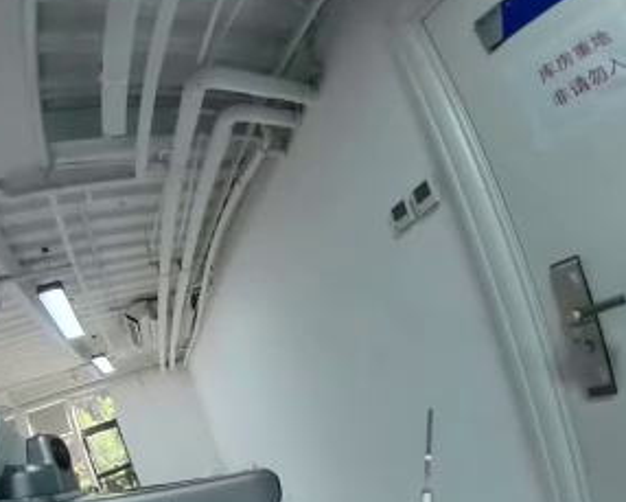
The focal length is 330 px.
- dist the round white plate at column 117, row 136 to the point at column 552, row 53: Round white plate not visible
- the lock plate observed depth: 21.6in
